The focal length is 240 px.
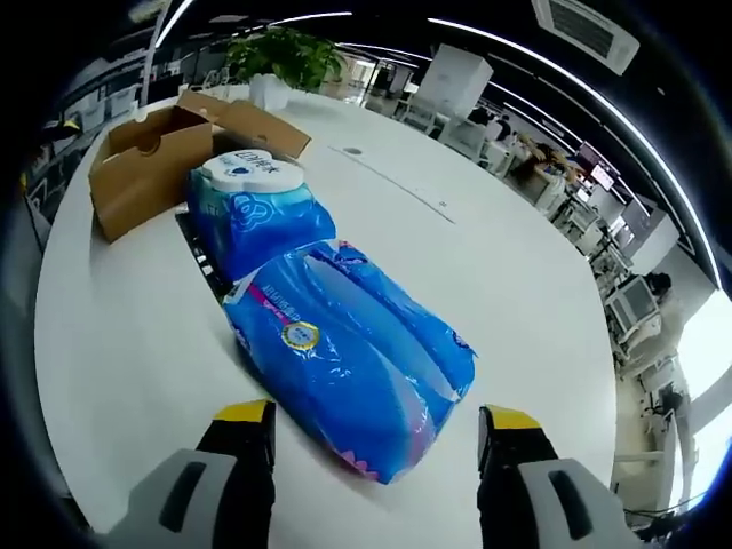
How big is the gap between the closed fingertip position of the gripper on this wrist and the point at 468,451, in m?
0.084

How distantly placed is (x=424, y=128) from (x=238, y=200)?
130.61 inches

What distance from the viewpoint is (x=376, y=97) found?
441.7 cm

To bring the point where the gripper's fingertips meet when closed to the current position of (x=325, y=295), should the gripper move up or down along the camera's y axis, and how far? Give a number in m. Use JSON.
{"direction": "up", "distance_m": 0.055}

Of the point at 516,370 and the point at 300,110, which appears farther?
the point at 300,110

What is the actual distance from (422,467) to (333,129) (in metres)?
0.666

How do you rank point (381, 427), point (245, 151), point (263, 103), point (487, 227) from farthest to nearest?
1. point (263, 103)
2. point (487, 227)
3. point (245, 151)
4. point (381, 427)

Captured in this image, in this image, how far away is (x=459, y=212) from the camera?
38.7 cm

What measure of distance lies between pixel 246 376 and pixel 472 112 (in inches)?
122.21

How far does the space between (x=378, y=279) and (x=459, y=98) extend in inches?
218.72

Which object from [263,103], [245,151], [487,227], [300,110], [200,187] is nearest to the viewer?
[200,187]

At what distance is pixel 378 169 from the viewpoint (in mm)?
390

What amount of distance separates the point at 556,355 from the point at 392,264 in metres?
0.243

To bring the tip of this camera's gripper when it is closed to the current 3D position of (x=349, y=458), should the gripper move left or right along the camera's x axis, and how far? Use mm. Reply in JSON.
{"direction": "left", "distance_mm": 25}

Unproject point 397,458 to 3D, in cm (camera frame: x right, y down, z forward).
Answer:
(0.9, 7.6, 9.3)

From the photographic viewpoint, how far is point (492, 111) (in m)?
4.414

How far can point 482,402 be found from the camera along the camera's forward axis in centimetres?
17.4

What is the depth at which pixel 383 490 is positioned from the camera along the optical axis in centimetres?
11.3

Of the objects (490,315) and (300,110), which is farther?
(300,110)

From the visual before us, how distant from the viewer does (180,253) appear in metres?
0.163

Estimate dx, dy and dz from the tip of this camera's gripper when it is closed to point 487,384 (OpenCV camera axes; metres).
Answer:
(0.085, 0.024, 0.058)

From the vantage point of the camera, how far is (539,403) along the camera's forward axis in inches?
7.44

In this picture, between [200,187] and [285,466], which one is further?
[200,187]

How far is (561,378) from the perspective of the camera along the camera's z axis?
0.727ft

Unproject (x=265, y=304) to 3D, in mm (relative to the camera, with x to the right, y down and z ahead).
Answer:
(-60, 6, 120)

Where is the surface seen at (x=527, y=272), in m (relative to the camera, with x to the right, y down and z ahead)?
(0.251, -0.036, 0.346)
